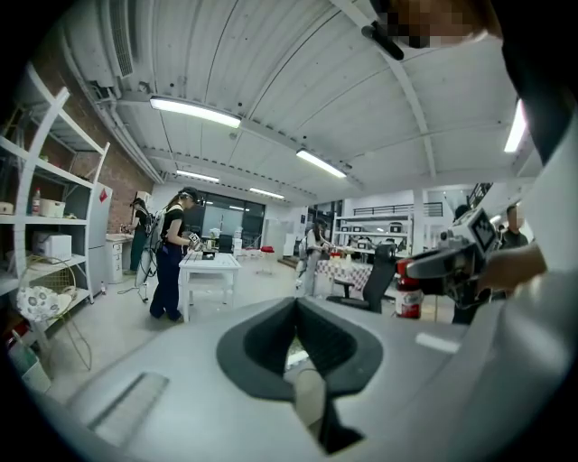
Between the point at column 209, row 162 and the point at column 217, row 130, the nearer to the camera turns out to be the point at column 217, row 130.
In this image, the depth of the point at column 382, row 153 is roughly 2.10 meters.
Of the point at column 293, row 137 and the point at column 311, row 182, the more remote from the camera is the point at column 311, row 182.
The vector from the point at column 217, row 130 to the point at column 293, row 137 has a length of 1.37 meters.
The scene depth at the point at column 416, row 231 is 2.32 meters.
The point at column 408, row 236 sits 2.11 meters from the camera.
